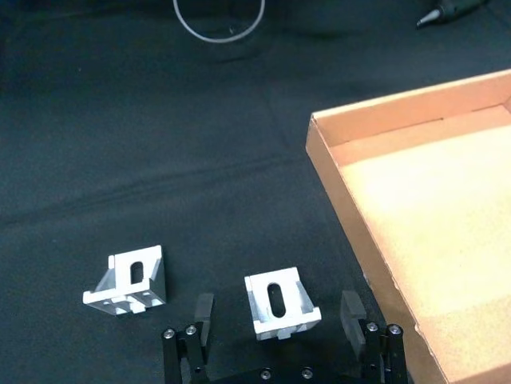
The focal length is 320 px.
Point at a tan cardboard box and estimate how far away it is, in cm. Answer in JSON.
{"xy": [412, 164], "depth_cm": 25.8}
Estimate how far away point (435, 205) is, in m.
0.24
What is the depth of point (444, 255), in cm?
21.9
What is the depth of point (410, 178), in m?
0.25
